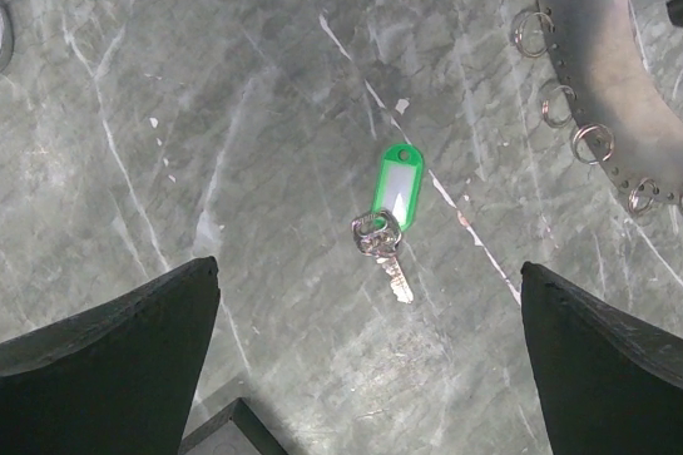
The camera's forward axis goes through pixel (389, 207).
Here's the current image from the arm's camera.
The camera defines the axes x right, y down, z forward. What's the position of the bright green plastic tag relative to it in centimeters?

(0.8, -2.5, 28.9)

